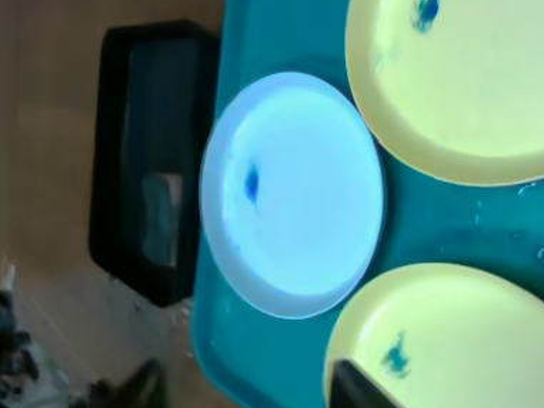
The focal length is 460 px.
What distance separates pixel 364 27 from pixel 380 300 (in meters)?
0.178

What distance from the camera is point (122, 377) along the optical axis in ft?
1.917

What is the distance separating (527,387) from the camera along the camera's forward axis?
0.255 m

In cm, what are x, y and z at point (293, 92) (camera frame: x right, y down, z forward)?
(1.6, -8.6, 36.0)

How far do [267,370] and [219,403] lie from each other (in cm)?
8.7

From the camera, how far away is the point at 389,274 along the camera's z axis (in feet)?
0.987

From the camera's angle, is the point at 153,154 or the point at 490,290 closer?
the point at 490,290

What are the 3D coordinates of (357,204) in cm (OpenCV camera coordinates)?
(6.0, 0.1, 32.9)

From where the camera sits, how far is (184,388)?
0.488 metres

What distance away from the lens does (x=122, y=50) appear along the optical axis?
1.719 ft

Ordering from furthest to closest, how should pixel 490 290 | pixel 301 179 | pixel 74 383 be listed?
pixel 74 383, pixel 301 179, pixel 490 290

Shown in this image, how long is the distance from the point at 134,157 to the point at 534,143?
1.382 feet

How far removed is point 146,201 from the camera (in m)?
0.528

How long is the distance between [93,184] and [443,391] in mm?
429

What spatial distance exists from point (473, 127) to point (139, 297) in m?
0.424

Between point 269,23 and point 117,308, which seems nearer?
point 269,23

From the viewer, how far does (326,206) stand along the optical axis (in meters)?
0.349

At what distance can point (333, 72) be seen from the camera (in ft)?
1.130

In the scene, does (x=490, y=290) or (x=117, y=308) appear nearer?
(x=490, y=290)

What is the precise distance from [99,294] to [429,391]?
1.555 feet

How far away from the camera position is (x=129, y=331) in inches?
22.45

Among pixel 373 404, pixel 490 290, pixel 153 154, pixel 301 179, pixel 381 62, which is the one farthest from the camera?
pixel 153 154

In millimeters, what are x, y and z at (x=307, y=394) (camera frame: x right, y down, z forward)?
(28, 151, 366)
